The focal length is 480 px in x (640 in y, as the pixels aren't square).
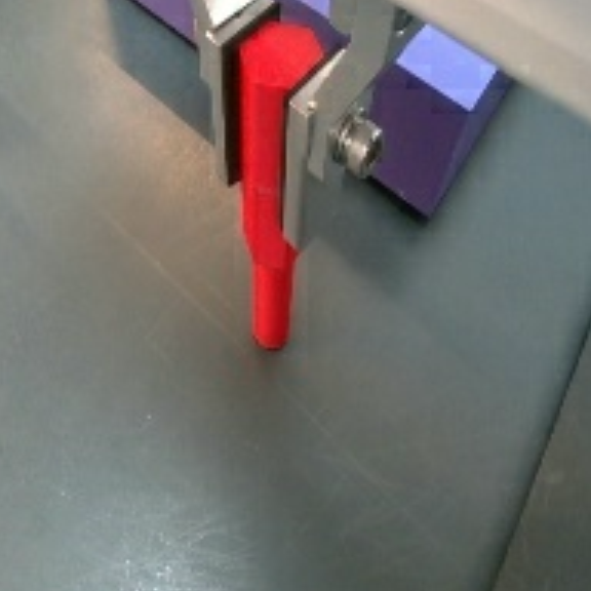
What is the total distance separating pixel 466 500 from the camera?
18.2cm

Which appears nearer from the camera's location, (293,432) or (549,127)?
(293,432)

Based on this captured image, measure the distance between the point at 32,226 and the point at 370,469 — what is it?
168mm

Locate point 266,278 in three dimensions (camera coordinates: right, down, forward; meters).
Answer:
(-0.011, -0.005, 0.176)

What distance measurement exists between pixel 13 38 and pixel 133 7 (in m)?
0.07

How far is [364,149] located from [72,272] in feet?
0.48

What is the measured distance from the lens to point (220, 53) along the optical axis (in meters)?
0.12

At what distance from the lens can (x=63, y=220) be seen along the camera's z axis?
0.701ft

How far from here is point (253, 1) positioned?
128mm

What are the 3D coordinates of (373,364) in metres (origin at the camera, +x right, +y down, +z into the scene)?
(0.032, 0.021, 0.201)

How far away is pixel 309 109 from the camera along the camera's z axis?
11.3 centimetres

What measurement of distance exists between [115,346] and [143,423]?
0.094 ft

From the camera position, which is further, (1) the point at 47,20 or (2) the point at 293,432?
(1) the point at 47,20

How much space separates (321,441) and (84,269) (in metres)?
0.12

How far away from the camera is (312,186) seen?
12.8cm

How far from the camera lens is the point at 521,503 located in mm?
184

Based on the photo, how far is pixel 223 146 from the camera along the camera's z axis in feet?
0.46

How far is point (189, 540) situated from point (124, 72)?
191 mm

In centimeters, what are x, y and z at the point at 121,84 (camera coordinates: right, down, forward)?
(-9.5, -8.7, 25.3)

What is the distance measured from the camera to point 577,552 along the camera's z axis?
15.6cm

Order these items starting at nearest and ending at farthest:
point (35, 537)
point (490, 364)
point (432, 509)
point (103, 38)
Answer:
1. point (35, 537)
2. point (432, 509)
3. point (490, 364)
4. point (103, 38)

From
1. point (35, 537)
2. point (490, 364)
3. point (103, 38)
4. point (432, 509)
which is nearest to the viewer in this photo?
point (35, 537)

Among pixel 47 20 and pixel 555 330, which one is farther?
pixel 47 20
